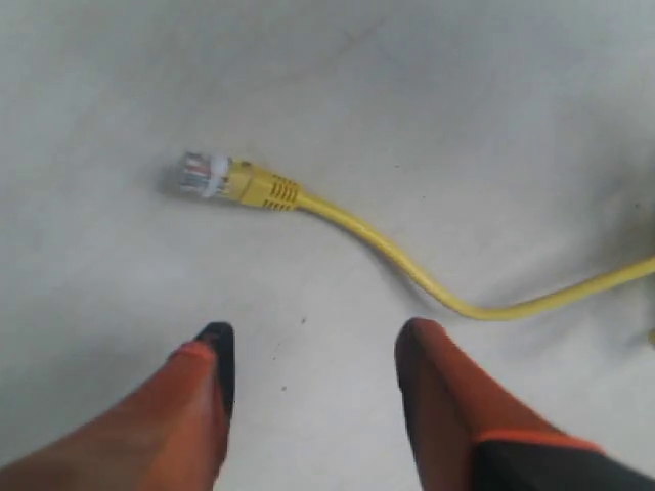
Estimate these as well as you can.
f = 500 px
* **TCP correction for the free plug @ [206, 177]:** left by 3.3 cm / up by 3.4 cm
* **jaw tips to the free plug @ [206, 177] forward along the tool axis:** 4.0 cm
